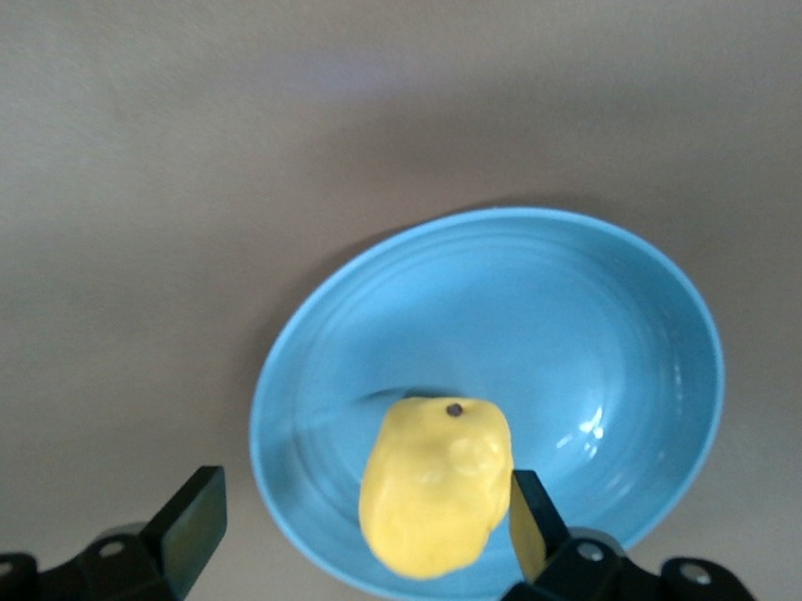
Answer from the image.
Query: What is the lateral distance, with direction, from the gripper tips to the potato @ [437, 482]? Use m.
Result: 0.023 m right
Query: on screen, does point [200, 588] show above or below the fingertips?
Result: below
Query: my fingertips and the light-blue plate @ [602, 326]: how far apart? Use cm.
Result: around 11.8 cm
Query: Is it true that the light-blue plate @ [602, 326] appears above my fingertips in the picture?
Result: yes
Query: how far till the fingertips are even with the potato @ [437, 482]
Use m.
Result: around 0.010 m
